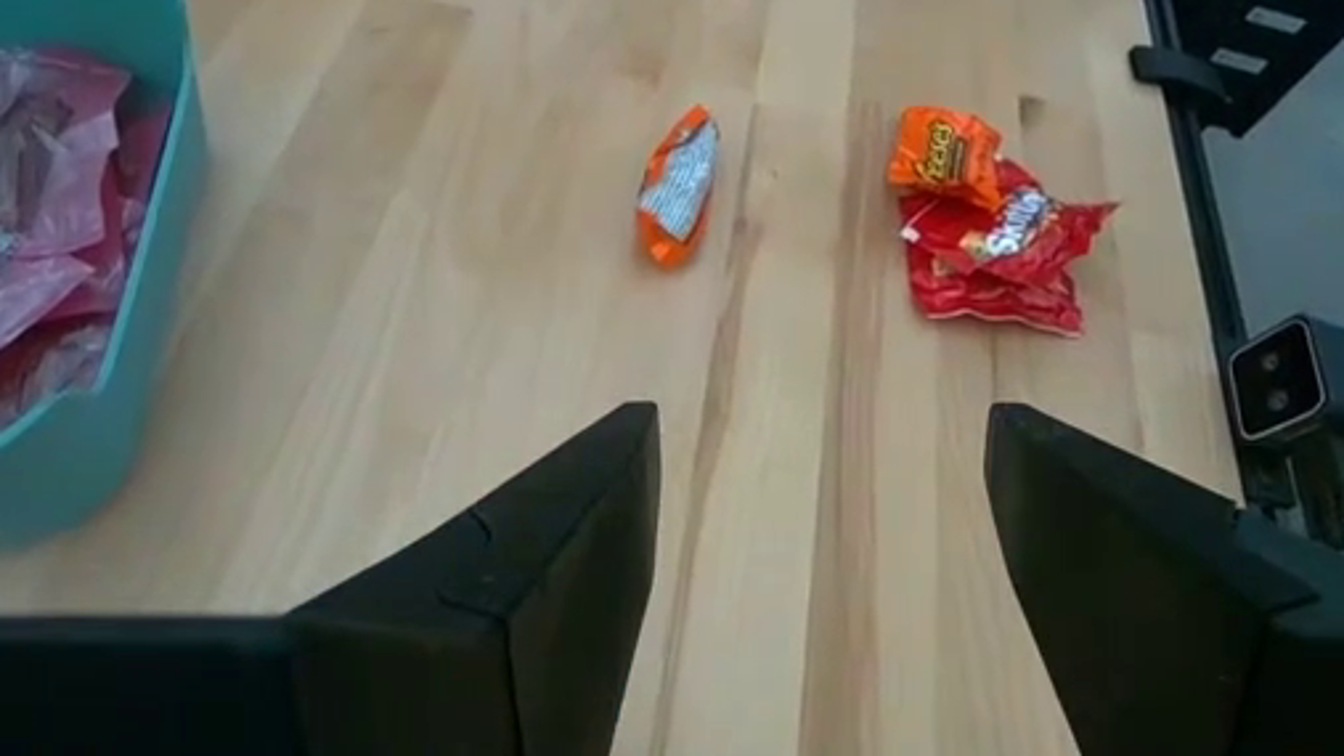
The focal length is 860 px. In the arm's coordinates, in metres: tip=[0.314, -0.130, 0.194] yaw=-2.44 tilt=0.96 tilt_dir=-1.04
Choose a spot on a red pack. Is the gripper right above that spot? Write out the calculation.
Red pack: pixel (950, 295)
Going straight down, the gripper lands at: (647, 700)
Offset right in the picture ≈ 0.119 m
Offset up in the picture ≈ 0.165 m
Picture right, in the arm's axes = (cos(yaw), sin(yaw)) = (cos(-2.44), sin(-2.44)) = (-0.764, -0.645)
Picture up, in the arm's axes = (-sin(yaw), cos(yaw)) = (0.645, -0.764)
Move = offset right × picture right + offset up × picture up = 0.119 × (-0.764, -0.645) + 0.165 × (0.645, -0.764) = (0.016, -0.203) m
New position = tip + move = (0.314, -0.130) + (0.016, -0.203) = (0.330, -0.333) m
Distance to move = √(0.016² + (-0.203)²) = 0.204 m
Lined up (within 0.02 m)? 0.204 ≥ 0.02, so no
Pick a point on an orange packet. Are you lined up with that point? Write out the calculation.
Orange packet: pixel (945, 141)
Going straight down, the gripper lands at: (647, 700)
Offset right in the picture ≈ 0.121 m
Offset up in the picture ≈ 0.245 m
Picture right, in the arm's axes = (cos(yaw), sin(yaw)) = (cos(-2.44), sin(-2.44)) = (-0.764, -0.645)
Picture up, in the arm's axes = (-sin(yaw), cos(yaw)) = (0.645, -0.764)
Move = offset right × picture right + offset up × picture up = 0.121 × (-0.764, -0.645) + 0.245 × (0.645, -0.764) = (0.066, -0.265) m
New position = tip + move = (0.314, -0.130) + (0.066, -0.265) = (0.380, -0.395) m
Distance to move = √(0.066² + (-0.265)²) = 0.273 m
Lined up (within 0.02 m)? 0.273 ≥ 0.02, so no
